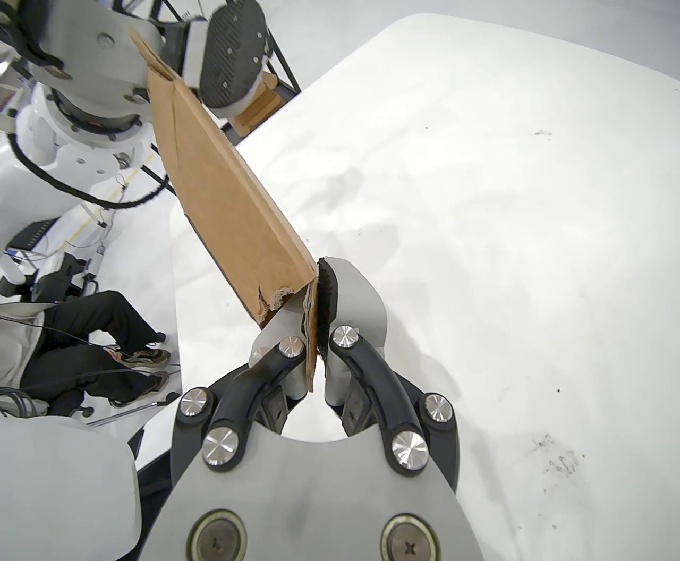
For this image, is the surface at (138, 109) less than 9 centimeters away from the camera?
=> No.
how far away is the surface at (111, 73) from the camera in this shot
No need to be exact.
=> 14 centimeters.
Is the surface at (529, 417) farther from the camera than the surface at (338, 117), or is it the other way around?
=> The surface at (338, 117).
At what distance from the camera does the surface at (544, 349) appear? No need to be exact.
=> 16 centimeters.
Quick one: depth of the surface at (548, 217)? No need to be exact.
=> 20 centimeters.
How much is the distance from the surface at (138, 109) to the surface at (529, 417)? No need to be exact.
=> 32 centimeters.
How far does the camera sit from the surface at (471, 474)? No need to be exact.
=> 15 centimeters.
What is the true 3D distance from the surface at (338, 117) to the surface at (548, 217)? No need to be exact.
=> 31 centimeters.
